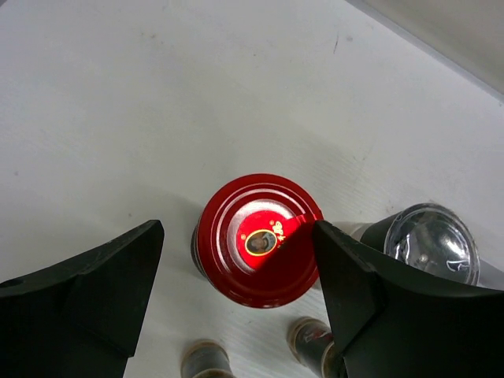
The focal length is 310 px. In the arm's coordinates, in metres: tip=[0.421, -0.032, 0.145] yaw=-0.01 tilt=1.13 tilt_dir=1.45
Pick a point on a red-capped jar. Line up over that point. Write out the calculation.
Red-capped jar: at (250, 246)
Spot straight below the gripper: (236, 227)
Gap right in the image ≈ 0.006 m
Gap up in the image ≈ -0.009 m
Image right, in the arm's axes = (cos(yaw), sin(yaw)) = (cos(-0.01), sin(-0.01)) = (1.000, -0.010)
Image up, in the arm's axes = (-sin(yaw), cos(yaw)) = (0.010, 1.000)
Move = gap right × image right + gap up × image up = 0.006 × (1.000, -0.010) + (-0.009) × (0.010, 1.000) = (0.006, -0.009) m
New position = tip + move = (0.421, -0.032) + (0.006, -0.009) = (0.427, -0.041) m
Distance to move = √(0.006² + (-0.009)²) = 0.011 m
Lined up before the move (within 0.02 m)? 0.011 < 0.02, so yes
